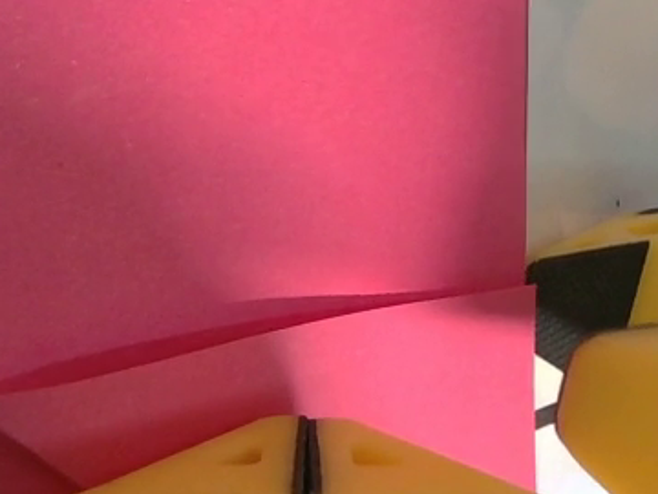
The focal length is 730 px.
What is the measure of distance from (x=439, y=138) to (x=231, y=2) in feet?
0.15

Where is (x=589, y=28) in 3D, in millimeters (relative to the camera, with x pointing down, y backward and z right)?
(-46, -150, 55)

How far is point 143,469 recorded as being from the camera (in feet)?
0.26

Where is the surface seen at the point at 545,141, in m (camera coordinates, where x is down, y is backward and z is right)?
(-0.021, -0.141, 0.042)

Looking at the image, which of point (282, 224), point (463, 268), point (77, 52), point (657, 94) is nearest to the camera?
point (77, 52)

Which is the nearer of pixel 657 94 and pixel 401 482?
pixel 401 482

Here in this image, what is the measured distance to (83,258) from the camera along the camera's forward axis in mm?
78

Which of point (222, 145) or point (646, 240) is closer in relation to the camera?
point (222, 145)

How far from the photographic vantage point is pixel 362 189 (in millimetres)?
107

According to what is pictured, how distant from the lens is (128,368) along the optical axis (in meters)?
0.08

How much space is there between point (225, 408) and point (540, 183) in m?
0.08

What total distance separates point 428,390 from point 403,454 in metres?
0.04

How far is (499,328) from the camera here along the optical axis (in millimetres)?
132

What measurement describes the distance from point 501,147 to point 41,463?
9.1 centimetres

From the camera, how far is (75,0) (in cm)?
7.4

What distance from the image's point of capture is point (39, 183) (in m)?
0.07

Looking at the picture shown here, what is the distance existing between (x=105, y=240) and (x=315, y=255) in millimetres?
32

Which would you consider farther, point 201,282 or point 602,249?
point 602,249

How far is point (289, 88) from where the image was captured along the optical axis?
96 millimetres

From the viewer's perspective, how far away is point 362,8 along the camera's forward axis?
10.4 centimetres

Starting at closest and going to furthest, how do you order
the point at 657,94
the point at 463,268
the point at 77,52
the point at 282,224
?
the point at 77,52
the point at 282,224
the point at 463,268
the point at 657,94

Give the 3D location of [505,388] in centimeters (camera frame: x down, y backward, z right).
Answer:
(2.5, -13.4, 3.2)

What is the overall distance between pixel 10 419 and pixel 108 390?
0.01 metres
